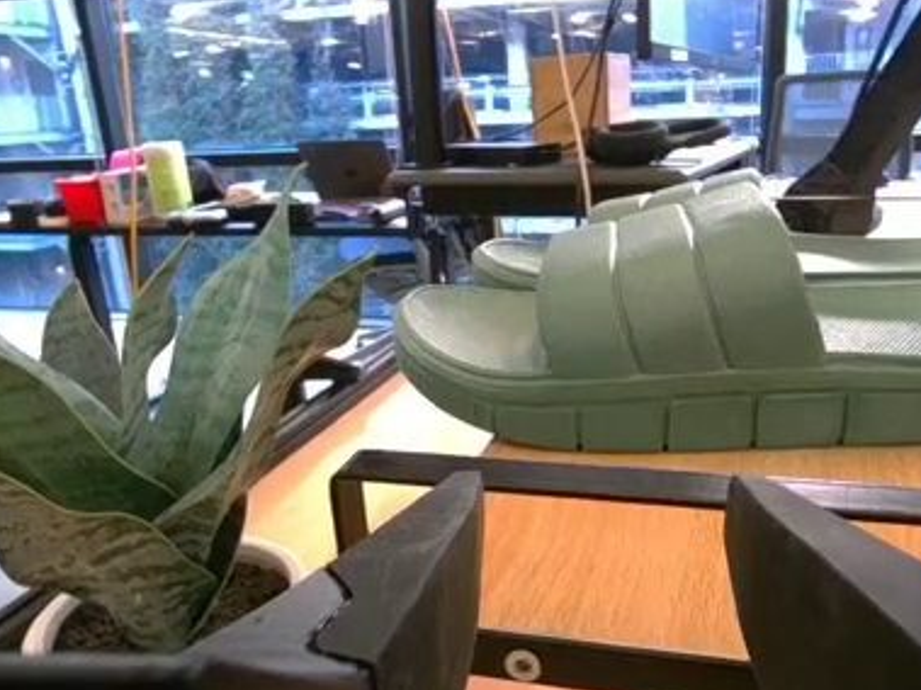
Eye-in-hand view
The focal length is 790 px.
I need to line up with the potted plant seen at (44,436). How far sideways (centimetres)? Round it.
15 centimetres to the left
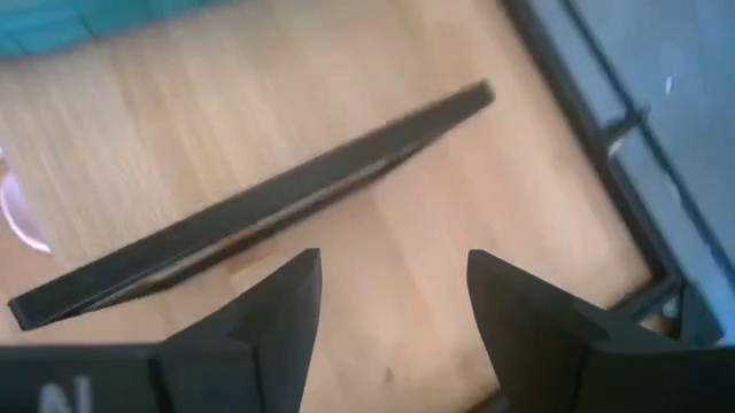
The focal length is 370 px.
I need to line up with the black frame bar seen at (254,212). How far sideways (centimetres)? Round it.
6 centimetres to the left
